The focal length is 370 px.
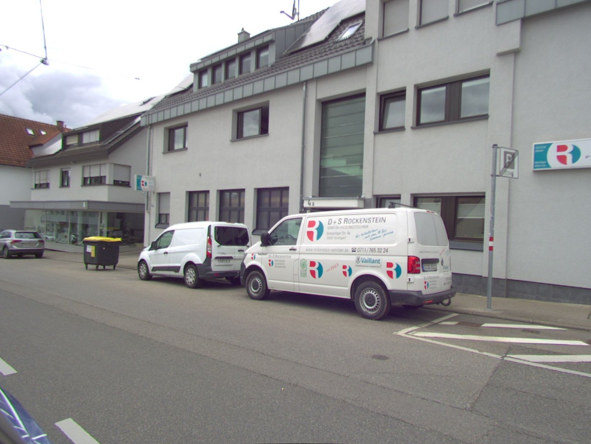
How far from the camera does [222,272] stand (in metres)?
9.99

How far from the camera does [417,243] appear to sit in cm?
604

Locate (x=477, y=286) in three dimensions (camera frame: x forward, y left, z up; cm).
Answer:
(910, -453, -155)

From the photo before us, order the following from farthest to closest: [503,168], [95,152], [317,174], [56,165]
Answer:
1. [56,165]
2. [95,152]
3. [317,174]
4. [503,168]

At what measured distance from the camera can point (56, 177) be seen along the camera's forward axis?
28.8 meters

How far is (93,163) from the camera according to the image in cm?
2555

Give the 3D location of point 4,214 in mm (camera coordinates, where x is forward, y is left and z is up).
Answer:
(35963, 27947, 684)

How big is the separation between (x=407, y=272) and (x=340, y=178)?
6.66m

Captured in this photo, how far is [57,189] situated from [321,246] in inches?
1136

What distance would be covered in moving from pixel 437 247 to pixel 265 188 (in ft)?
28.4

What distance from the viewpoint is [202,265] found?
387 inches

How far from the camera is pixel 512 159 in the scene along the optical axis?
7.43m

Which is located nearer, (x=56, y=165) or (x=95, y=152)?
(x=95, y=152)

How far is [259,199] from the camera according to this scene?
14664 mm

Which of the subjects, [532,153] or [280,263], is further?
[532,153]

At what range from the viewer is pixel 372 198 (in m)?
11.1

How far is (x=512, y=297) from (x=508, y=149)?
3396 mm

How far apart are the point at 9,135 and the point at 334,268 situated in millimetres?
44756

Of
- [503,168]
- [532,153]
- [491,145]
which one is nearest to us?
[503,168]

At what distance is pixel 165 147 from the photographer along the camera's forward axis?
1926 cm

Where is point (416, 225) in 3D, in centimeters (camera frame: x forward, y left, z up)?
(613, -202, -6)

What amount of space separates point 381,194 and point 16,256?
2115 cm

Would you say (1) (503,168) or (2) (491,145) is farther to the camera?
(2) (491,145)
